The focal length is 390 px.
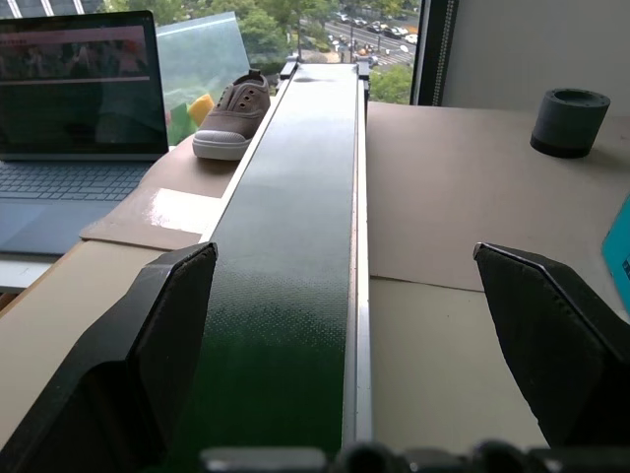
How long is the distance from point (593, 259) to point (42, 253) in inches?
20.80

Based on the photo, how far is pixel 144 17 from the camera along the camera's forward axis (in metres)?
0.505

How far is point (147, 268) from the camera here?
0.079m

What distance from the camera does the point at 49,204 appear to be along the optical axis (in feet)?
1.657

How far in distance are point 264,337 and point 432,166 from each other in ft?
1.029

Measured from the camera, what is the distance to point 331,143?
32.4 centimetres

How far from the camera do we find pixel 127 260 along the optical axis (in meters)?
0.300

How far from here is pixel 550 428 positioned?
0.239 ft

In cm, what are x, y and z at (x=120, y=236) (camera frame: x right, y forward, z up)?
(-16.0, 32.1, 0.2)

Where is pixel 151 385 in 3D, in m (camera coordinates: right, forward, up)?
(-0.027, 0.063, -0.024)

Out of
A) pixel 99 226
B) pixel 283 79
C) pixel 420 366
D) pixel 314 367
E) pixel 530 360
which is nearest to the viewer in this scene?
pixel 530 360

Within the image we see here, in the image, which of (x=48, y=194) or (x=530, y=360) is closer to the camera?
(x=530, y=360)

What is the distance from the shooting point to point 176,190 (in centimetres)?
38.4

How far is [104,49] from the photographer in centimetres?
53.2

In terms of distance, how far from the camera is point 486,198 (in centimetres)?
36.3

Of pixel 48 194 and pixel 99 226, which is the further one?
pixel 48 194

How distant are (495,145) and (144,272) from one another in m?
0.465

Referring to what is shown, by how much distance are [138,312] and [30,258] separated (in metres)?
0.459

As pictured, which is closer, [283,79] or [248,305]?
[248,305]

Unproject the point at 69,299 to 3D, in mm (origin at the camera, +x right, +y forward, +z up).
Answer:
(-169, 266, -42)

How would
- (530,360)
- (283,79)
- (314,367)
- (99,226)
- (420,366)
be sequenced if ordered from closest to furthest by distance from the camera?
(530,360) < (314,367) < (420,366) < (99,226) < (283,79)

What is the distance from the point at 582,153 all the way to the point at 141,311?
0.495 m

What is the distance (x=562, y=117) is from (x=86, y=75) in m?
0.619
